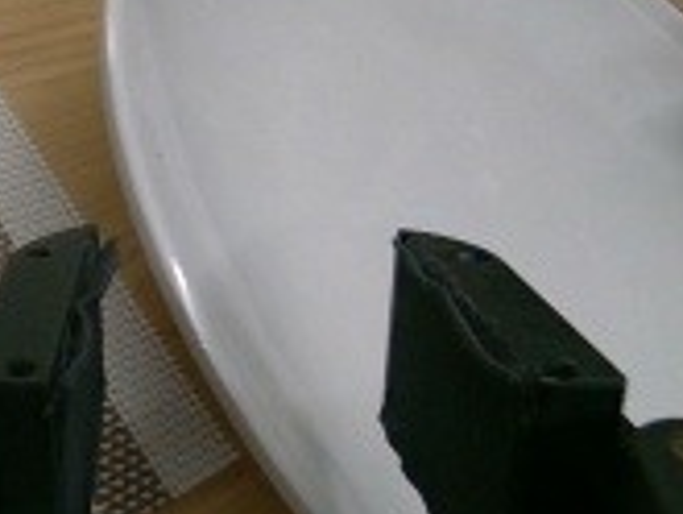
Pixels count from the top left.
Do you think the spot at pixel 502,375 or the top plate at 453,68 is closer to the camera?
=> the spot at pixel 502,375
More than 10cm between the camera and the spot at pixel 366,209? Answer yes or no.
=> yes
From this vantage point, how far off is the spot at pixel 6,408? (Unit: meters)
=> approximately 0.066m
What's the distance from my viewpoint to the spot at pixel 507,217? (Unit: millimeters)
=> approximately 217mm
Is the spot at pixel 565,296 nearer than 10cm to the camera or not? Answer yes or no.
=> no
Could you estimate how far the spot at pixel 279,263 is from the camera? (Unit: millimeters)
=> approximately 162mm
